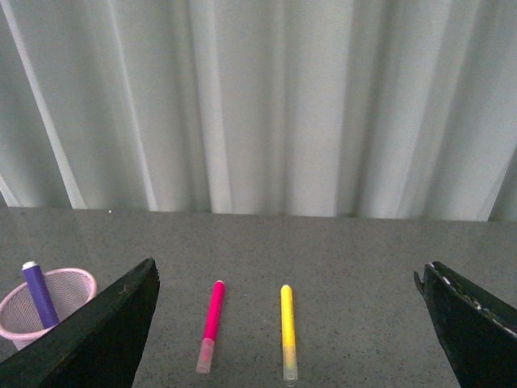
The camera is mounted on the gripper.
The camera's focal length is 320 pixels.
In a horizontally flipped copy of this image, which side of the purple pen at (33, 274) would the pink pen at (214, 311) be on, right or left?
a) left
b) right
a
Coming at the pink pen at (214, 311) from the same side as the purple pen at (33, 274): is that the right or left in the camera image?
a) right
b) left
b
